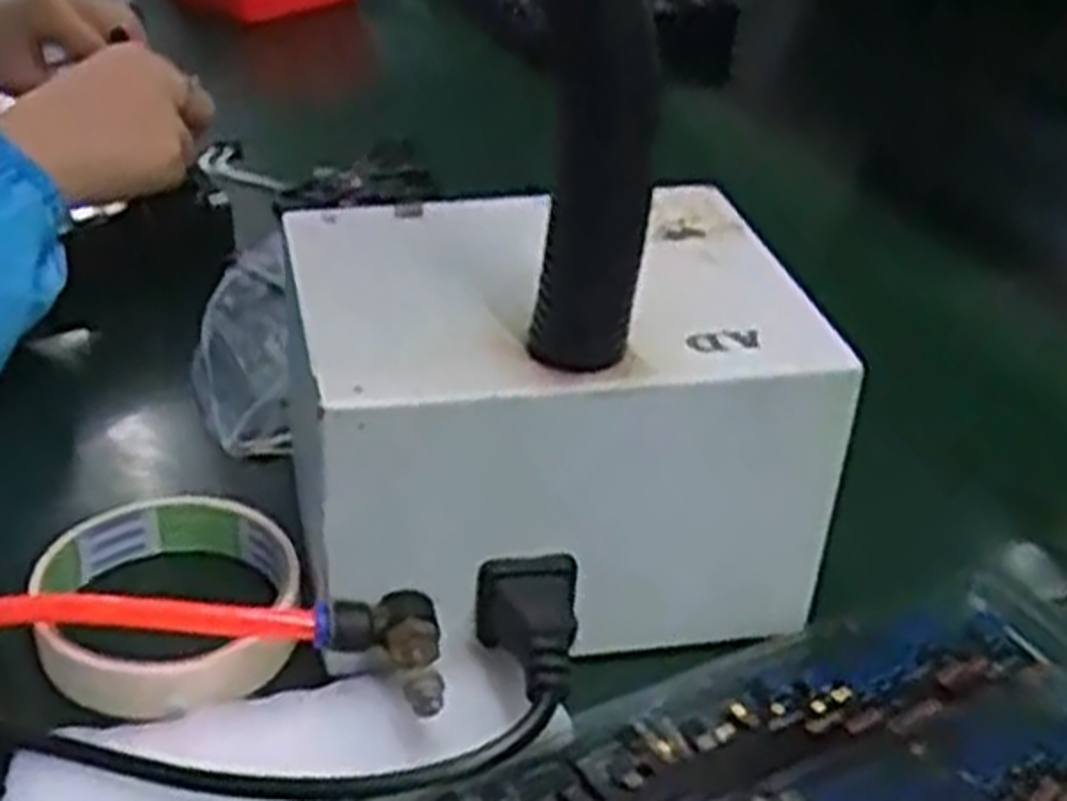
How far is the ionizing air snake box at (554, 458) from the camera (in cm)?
44.6
